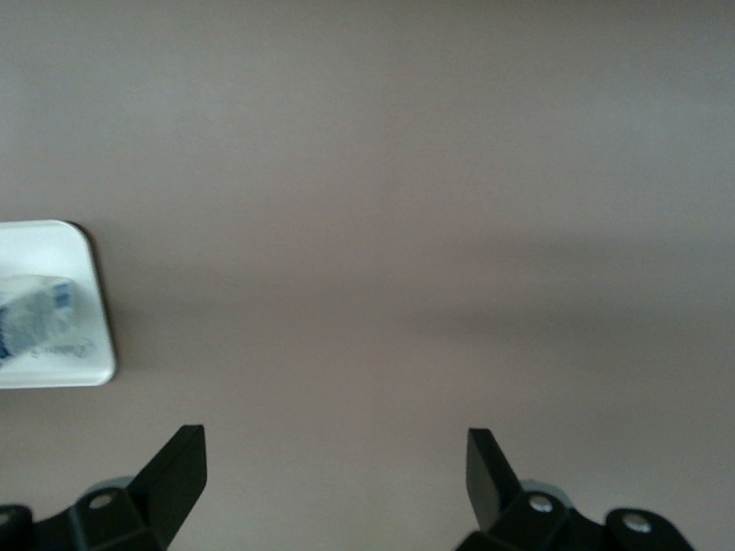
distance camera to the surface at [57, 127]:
511 millimetres
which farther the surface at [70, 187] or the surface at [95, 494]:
the surface at [70, 187]
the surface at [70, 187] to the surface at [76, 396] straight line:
286 millimetres
